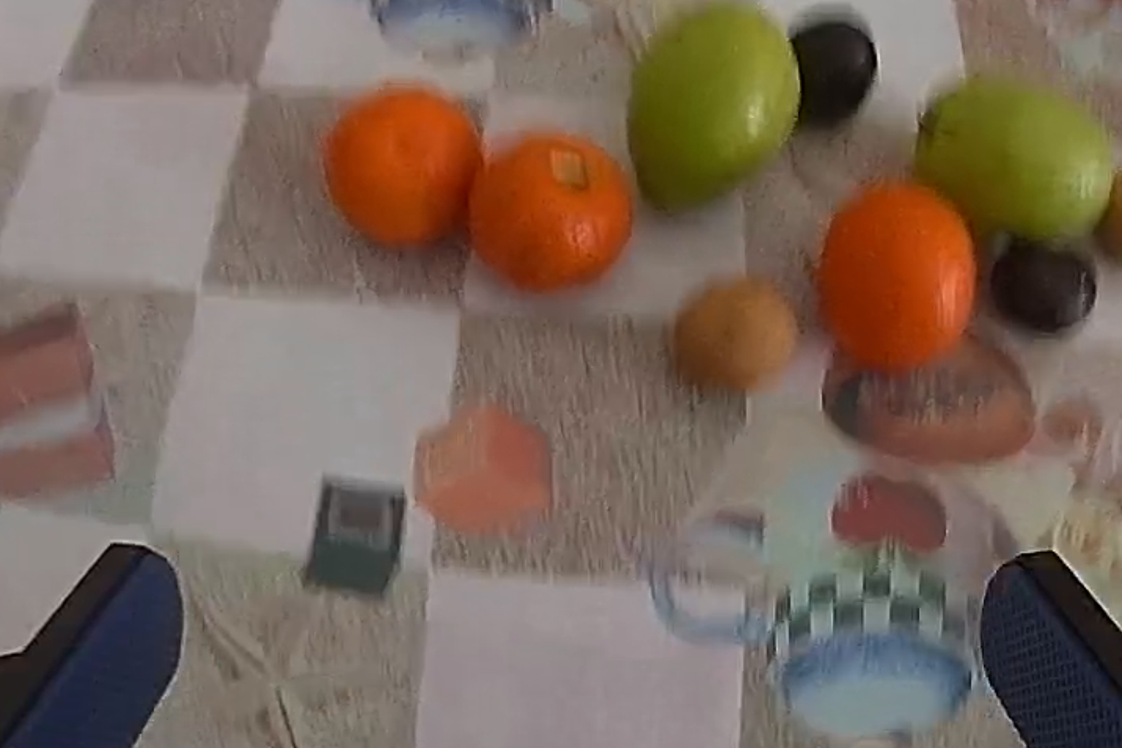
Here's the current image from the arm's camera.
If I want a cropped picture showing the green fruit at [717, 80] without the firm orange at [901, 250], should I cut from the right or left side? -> right
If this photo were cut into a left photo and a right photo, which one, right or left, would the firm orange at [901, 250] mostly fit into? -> right
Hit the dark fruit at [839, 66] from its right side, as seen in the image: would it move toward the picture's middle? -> yes
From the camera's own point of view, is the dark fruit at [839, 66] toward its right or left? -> right
